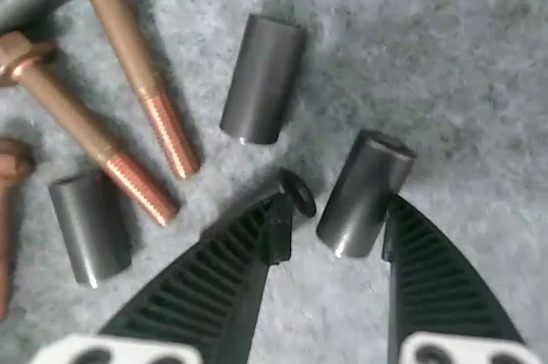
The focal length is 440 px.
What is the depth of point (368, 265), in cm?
14.2
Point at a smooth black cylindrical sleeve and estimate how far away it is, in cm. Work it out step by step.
Location: (273, 45)
Edges: (247, 142), (279, 22)
Apparent size = sqrt((279 - 247)**2 + (142 - 22)**2) = 124 px
True size ~ 3.4 cm
Distance from the camera = focal length * true size / apparent size = 440 * 3.4 / 124 = 12.1 cm
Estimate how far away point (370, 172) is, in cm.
12.1
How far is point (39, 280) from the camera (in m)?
0.166
